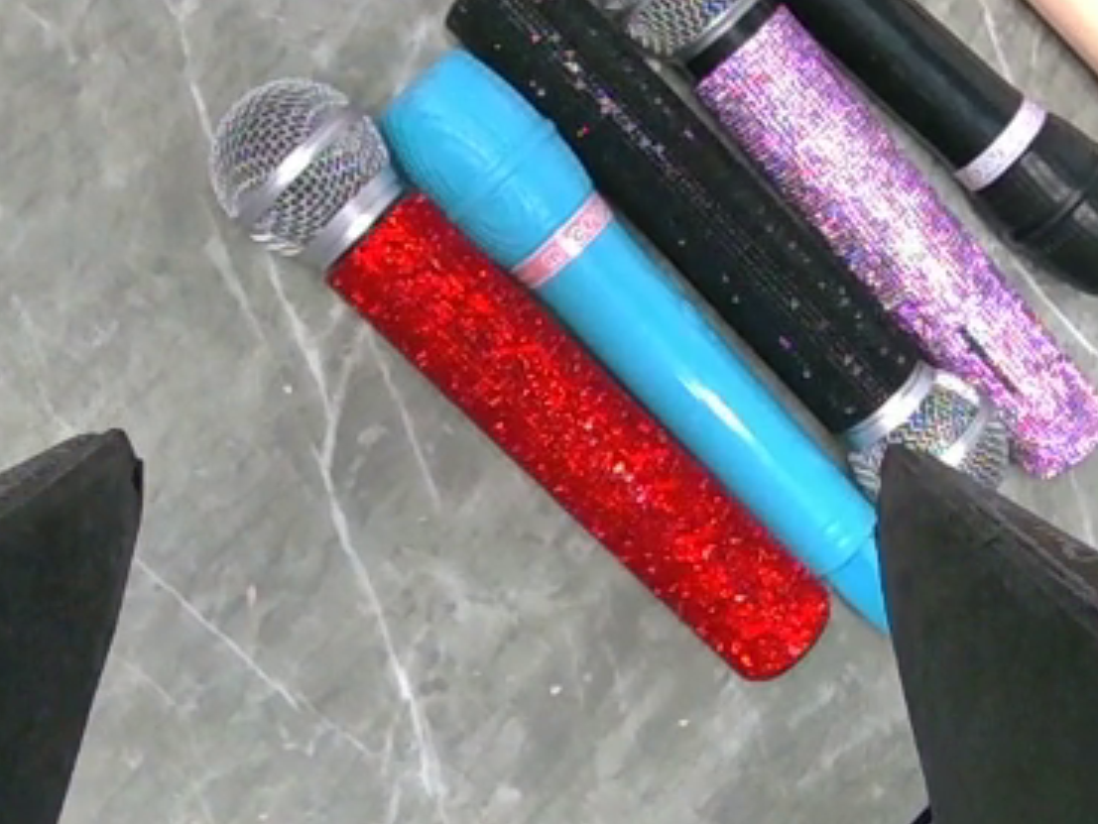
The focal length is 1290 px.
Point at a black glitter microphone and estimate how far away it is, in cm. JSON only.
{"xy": [730, 236], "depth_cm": 40.7}
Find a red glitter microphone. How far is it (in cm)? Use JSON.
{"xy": [302, 165], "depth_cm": 35.8}
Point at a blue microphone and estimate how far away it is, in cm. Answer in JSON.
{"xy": [483, 156], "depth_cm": 38.0}
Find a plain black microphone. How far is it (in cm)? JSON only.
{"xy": [1063, 206], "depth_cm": 44.0}
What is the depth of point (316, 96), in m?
0.366
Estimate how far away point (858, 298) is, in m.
0.414
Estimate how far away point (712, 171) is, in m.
0.408
